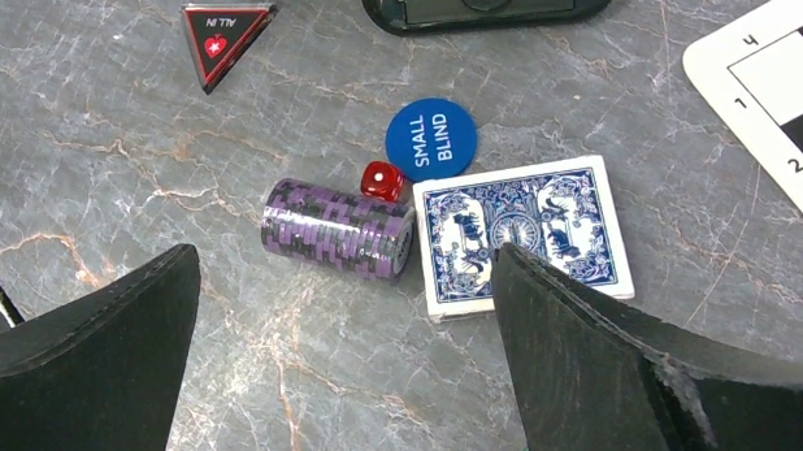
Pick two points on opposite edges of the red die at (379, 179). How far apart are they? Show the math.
Actual span ≈ 2.1 cm
Edges: (362, 175), (402, 185)
Span in the image = √((402 - 362)² + (185 - 175)²) = 41 px
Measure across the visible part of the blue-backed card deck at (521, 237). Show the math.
Actual span ≈ 8.8 cm
Edges: (421, 250), (617, 226)
Span in the image = √((617 - 421)² + (250 - 226)²) = 197 px
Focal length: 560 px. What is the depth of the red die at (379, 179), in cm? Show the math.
Distance = focal length × actual span / span in the image = 560 × 2.1 / 41 = 28.7 cm
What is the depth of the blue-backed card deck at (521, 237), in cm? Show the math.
Distance = focal length × actual span / span in the image = 560 × 8.8 / 197 = 25.0 cm
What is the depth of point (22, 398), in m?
0.068
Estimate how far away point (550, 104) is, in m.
0.294
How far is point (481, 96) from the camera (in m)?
0.304
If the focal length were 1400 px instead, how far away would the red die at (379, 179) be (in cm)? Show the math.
Distance = focal length × actual span / span in the image = 1400 × 2.1 / 41 = 71.7 cm
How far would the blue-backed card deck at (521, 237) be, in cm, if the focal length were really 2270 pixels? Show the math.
Distance = focal length × actual span / span in the image = 2270 × 8.8 / 197 = 101.4 cm
